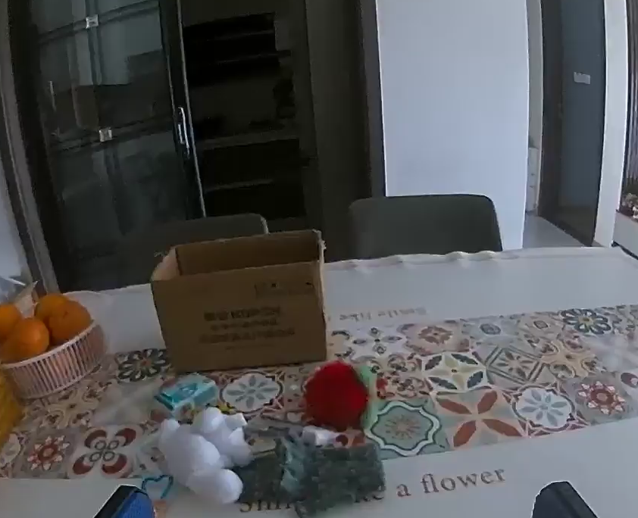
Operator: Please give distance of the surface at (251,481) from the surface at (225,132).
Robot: 1.83 m
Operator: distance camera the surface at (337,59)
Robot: 1.80 m
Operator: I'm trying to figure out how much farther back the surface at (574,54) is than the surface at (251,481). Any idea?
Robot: 2.65 m
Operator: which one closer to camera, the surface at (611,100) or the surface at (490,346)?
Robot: the surface at (490,346)
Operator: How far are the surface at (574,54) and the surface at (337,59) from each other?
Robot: 2.45 m
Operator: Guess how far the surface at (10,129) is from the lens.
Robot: 1.60 m
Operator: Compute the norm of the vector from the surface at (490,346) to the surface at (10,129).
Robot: 1.95 m
